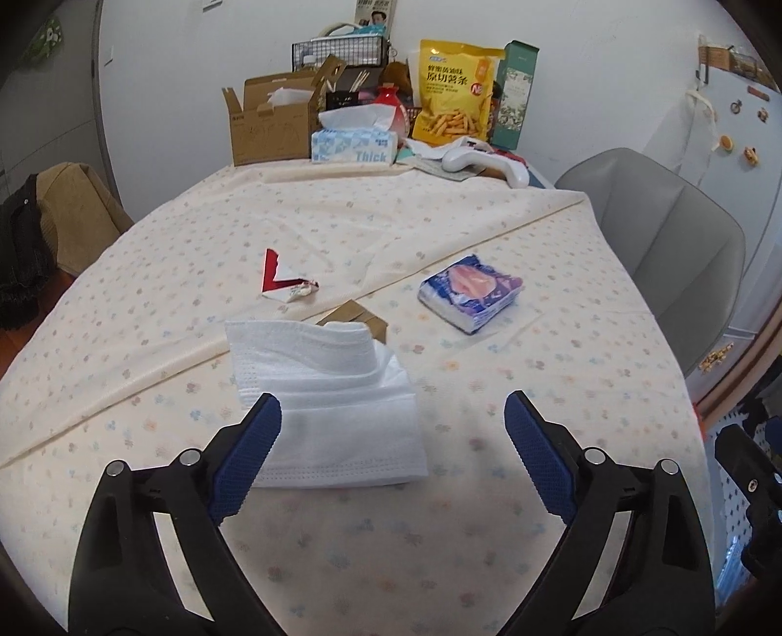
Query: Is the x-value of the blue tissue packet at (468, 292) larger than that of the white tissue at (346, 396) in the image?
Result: Yes
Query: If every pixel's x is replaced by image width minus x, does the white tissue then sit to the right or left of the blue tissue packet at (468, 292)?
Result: Right
